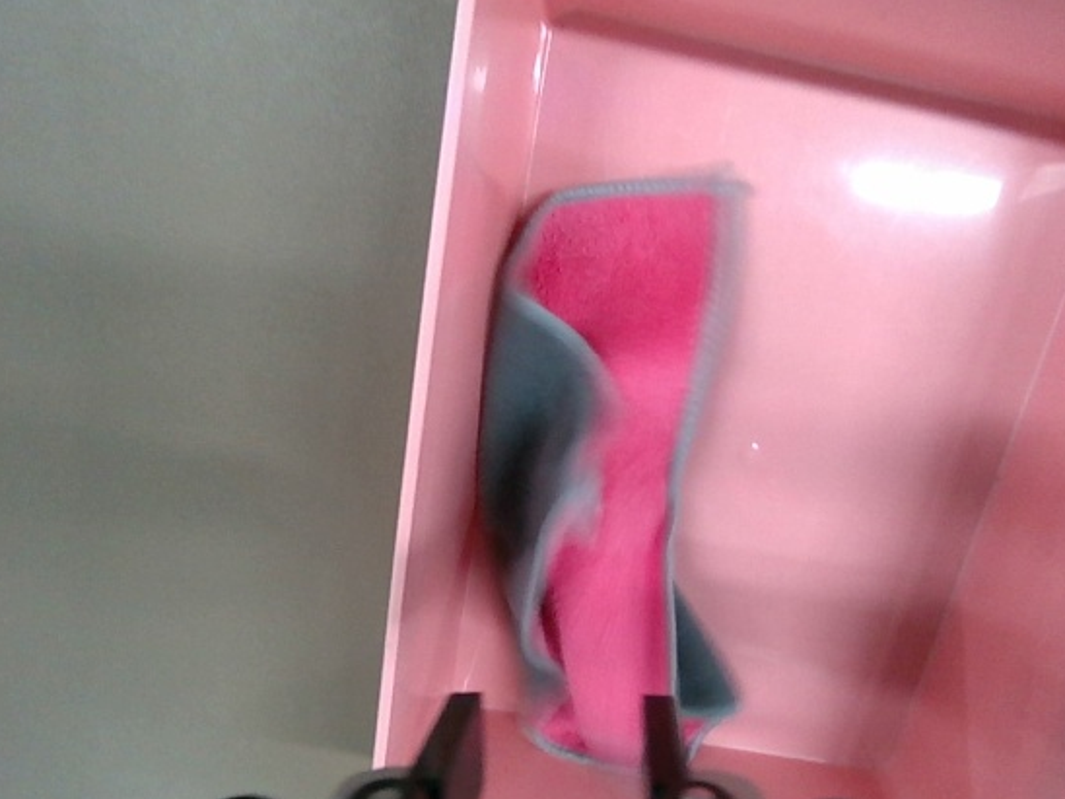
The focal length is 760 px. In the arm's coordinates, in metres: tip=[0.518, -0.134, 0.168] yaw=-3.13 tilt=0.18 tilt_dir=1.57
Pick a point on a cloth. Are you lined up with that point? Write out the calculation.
Cloth: pixel (611, 521)
Going straight down, the gripper lands at: (583, 520)
Gap right in the image ≈ 0.010 m
Gap up in the image ≈ -0.002 m
Image right, in the arm's axes = (cos(yaw), sin(yaw)) = (cos(-3.13), sin(-3.13)) = (-1.000, -0.012)
Image up, in the arm's axes = (-sin(yaw), cos(yaw)) = (0.012, -1.000)
Move = gap right · image right + gap up · image up = 0.010 · (-1.000, -0.012) + (-0.002) · (0.012, -1.000) = (-0.010, 0.002) m
Goal = tip + move = (0.518, -0.134) + (-0.010, 0.002) = (0.508, -0.132) m
Length of the move = √((-0.010)² + 0.002²) = 0.010 m
Lined up (within 0.02 m)? 0.010 < 0.02, so yes
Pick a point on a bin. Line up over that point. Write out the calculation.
Bin: pixel (922, 483)
Going straight down, the gripper lands at: (583, 520)
Gap right in the image ≈ 0.147 m
Gap up in the image ≈ 0.000 m
Image right, in the arm's axes = (cos(yaw), sin(yaw)) = (cos(-3.13), sin(-3.13)) = (-1.000, -0.012)
Image up, in the arm's axes = (-sin(yaw), cos(yaw)) = (0.012, -1.000)
Move = gap right · image right + gap up · image up = 0.147 · (-1.000, -0.012) + 0.000 · (0.012, -1.000) = (-0.147, -0.002) m
Goal = tip + move = (0.518, -0.134) + (-0.147, -0.002) = (0.371, -0.136) m
Length of the move = √((-0.147)² + (-0.002)²) = 0.147 m
Lined up before the move (within 0.02 m)? 0.147 ≥ 0.02, so no
